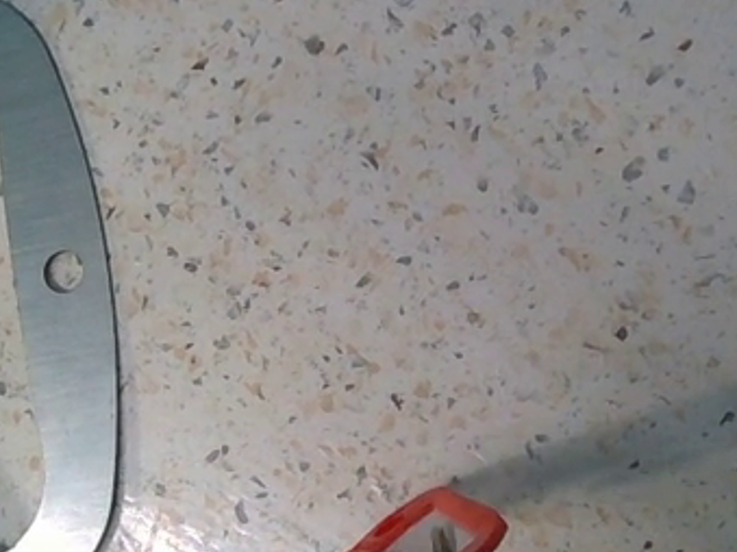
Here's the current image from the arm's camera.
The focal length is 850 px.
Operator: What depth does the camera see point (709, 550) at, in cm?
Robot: Looks like 13.1 cm.
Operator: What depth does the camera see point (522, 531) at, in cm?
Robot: Looks like 14.0 cm.
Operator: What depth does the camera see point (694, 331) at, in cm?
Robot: Looks like 13.6 cm.
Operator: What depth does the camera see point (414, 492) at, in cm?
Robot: Looks like 14.7 cm.
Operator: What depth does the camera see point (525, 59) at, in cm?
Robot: Looks like 15.1 cm.
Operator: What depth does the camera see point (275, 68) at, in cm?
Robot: Looks like 16.5 cm.
